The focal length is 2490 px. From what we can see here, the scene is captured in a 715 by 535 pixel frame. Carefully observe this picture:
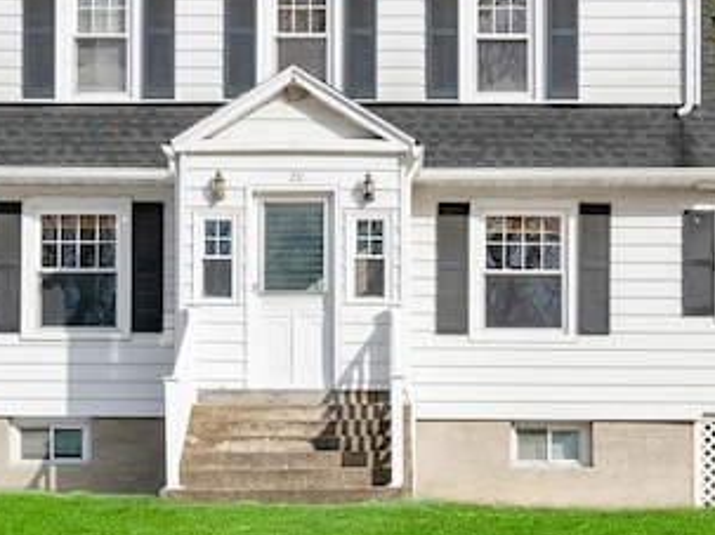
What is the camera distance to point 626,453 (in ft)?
87.8

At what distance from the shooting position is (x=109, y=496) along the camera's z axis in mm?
25285

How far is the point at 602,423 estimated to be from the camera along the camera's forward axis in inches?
1054

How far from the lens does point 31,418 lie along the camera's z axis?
2664 centimetres

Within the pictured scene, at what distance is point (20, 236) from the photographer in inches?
1051

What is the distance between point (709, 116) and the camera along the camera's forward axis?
2711 centimetres

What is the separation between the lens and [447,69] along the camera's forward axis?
27.3 m

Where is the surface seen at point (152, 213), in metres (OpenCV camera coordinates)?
(-2.21, -0.58, 26.80)

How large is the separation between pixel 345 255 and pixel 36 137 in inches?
144

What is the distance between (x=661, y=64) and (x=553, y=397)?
153 inches

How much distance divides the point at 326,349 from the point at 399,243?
134 centimetres

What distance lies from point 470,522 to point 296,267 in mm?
5392

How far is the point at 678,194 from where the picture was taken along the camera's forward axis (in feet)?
88.2

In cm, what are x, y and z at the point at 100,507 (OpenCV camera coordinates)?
(-234, 219, 2266)

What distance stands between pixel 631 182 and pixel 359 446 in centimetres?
426

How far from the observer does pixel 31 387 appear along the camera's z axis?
26615 mm

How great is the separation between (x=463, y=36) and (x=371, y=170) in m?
2.31

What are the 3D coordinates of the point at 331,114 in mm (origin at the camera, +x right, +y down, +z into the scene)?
(-269, -1592, 25796)
